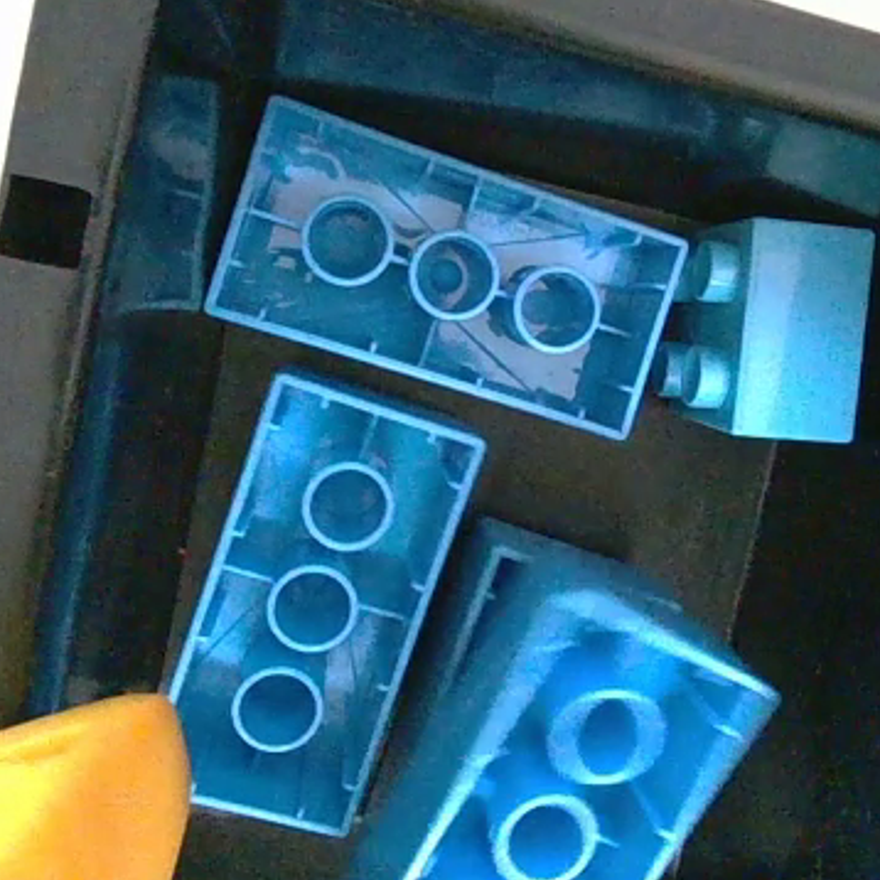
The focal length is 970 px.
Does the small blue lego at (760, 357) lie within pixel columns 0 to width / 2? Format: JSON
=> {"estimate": "no"}
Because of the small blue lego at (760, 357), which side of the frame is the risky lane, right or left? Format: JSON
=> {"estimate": "right"}
